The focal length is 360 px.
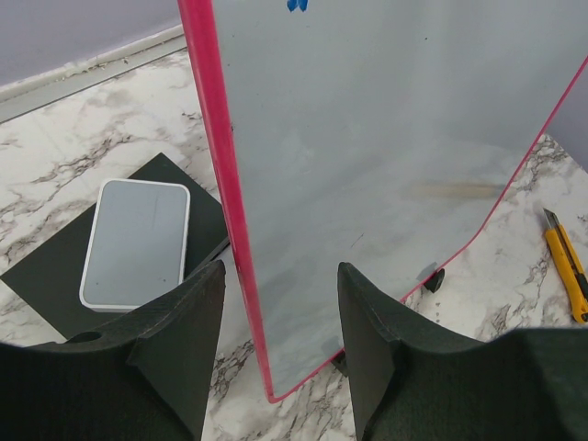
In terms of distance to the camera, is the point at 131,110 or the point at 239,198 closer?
the point at 239,198

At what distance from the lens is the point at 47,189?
0.336 m

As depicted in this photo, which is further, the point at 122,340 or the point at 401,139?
the point at 401,139

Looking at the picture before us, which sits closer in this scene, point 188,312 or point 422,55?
point 188,312

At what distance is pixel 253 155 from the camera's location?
10.9cm

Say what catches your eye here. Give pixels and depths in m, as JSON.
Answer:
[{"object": "small white-topped eraser block", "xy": [136, 241], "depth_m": 0.272}]

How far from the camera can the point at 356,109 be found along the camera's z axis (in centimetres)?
12.8

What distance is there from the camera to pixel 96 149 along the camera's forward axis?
36.2 cm

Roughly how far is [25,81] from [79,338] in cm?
40.7

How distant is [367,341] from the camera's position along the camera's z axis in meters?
0.085

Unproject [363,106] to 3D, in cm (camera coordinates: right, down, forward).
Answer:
(2.4, -4.3, 12.9)

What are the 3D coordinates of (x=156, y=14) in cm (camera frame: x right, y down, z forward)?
(-16.9, -25.4, 42.9)

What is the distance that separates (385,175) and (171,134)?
0.292 meters

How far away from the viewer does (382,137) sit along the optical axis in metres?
0.150

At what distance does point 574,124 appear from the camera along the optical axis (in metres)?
0.563

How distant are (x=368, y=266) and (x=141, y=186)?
0.615 feet

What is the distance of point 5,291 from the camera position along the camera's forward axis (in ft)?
0.973

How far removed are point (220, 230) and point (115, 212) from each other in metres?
0.085
